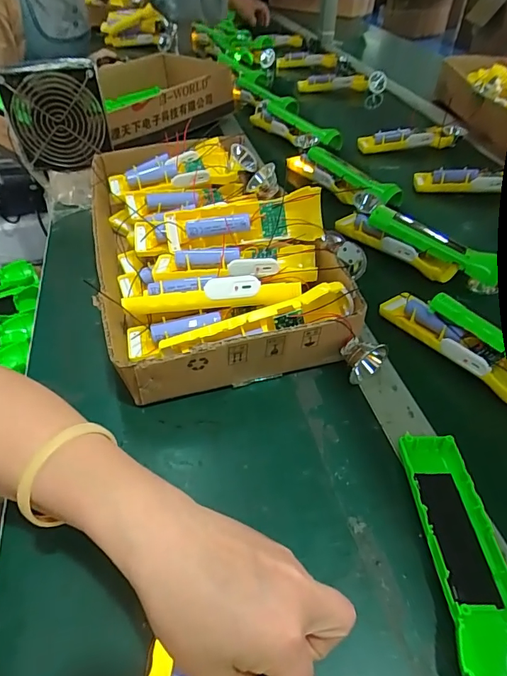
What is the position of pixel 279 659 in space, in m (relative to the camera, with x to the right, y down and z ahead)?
(0.011, 0.141, 0.192)

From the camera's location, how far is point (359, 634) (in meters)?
0.27

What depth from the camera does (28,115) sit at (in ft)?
1.88

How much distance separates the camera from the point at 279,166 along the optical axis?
3.031ft

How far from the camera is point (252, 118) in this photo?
89.6cm

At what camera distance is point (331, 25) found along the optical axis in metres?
1.37

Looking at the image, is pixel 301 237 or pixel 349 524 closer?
pixel 349 524

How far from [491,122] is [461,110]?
0.269ft

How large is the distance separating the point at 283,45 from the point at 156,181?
3.611 ft

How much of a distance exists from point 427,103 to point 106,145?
2.554ft

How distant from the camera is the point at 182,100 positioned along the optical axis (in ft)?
2.57

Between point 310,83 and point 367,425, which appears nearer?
point 367,425

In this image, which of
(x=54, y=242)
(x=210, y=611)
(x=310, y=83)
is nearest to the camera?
(x=210, y=611)

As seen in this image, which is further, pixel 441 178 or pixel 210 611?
pixel 441 178

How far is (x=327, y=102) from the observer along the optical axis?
108.3cm

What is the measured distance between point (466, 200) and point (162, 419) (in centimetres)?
59.6

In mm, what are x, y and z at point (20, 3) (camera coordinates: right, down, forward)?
(-487, -696, 930)

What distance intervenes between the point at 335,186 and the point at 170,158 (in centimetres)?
24.1

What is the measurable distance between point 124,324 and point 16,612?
246mm

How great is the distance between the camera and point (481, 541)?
29.4 centimetres

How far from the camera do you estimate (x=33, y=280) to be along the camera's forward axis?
2.262 ft

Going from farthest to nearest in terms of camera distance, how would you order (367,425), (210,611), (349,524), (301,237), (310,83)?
(310,83) → (301,237) → (367,425) → (349,524) → (210,611)

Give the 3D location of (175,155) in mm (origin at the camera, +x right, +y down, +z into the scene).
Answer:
(-108, -252, 616)
